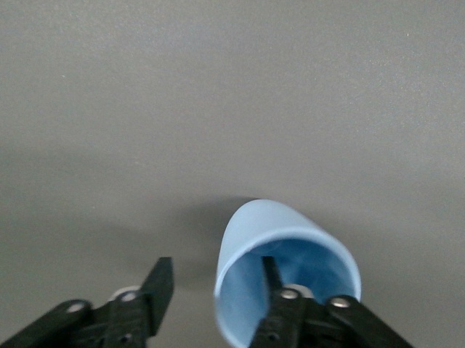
What distance separates the small pale-blue plastic cup located at column 280, row 250 from the camera?
(A) 8.1 cm
(B) 22.7 cm
(C) 11.4 cm
(D) 16.1 cm

(B) 22.7 cm

Find the left/right offset of the small pale-blue plastic cup located at column 280, row 250 relative to the tips of the gripper.
(A) right by 4.7 cm
(B) left by 4.7 cm

(A) right by 4.7 cm

